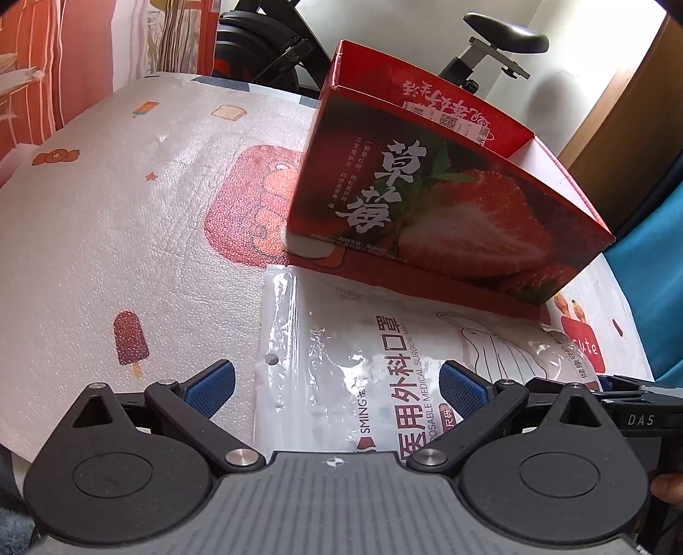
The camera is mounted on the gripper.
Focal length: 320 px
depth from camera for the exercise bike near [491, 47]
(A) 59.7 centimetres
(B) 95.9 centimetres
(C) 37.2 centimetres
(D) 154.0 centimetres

A

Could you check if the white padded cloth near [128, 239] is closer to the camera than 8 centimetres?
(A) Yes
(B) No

B

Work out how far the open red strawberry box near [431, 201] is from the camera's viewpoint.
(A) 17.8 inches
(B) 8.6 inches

B

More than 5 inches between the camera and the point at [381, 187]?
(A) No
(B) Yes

B

